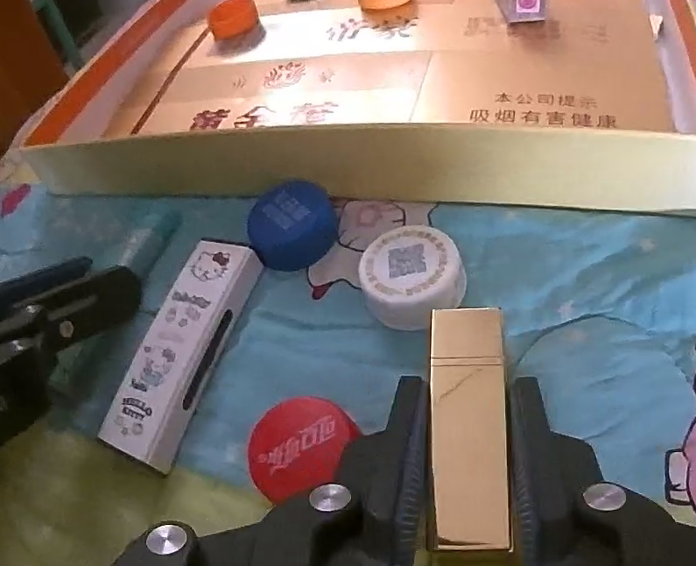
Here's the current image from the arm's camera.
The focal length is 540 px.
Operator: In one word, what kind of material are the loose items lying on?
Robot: Fabric
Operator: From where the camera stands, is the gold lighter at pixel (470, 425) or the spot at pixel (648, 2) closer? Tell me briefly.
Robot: Looks like the gold lighter at pixel (470, 425).
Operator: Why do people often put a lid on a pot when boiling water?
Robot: The lid traps heat, so the water boils faster.
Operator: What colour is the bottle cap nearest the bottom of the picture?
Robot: Red
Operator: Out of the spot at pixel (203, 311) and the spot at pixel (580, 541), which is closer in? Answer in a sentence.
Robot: That's the spot at pixel (580, 541).
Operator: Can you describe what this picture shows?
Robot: A black gripper holds a shiny gold lighter over a cartoon-print cloth, with bottle caps, a small Hello Kitty box and a shallow gold tray nearby.
